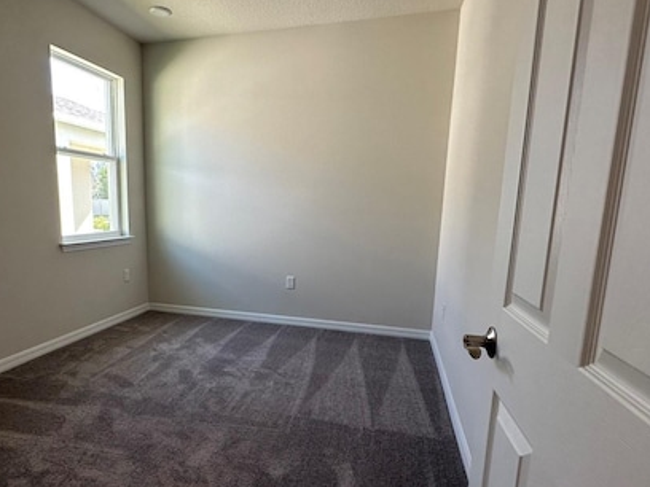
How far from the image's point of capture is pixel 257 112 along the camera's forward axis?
3836 millimetres

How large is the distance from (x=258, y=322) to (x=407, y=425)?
2.06 meters

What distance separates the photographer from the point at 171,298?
4.15 m

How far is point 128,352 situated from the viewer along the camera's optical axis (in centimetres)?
297

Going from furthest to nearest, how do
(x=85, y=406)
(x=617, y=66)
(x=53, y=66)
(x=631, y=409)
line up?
1. (x=53, y=66)
2. (x=85, y=406)
3. (x=617, y=66)
4. (x=631, y=409)

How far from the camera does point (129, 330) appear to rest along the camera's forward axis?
11.4ft

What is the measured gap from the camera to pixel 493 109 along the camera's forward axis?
203 centimetres

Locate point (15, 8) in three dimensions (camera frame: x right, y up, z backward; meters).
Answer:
(-2.10, 1.58, -2.53)

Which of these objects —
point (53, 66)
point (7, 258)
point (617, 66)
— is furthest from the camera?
point (53, 66)

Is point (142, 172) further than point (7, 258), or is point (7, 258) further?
point (142, 172)

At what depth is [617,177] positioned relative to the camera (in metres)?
0.56

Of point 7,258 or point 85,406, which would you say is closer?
point 85,406

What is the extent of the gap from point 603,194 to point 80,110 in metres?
3.83

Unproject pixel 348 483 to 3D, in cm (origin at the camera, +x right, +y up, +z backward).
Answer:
(9, -106, -173)

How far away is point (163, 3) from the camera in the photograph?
10.3ft

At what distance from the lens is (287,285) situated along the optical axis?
396cm

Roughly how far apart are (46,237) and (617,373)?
340cm

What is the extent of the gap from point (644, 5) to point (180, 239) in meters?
4.02

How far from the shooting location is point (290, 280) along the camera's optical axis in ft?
12.9

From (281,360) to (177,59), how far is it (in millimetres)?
3038

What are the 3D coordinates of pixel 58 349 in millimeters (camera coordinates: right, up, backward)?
(-2158, -855, -2888)

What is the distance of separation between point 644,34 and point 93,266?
12.3ft
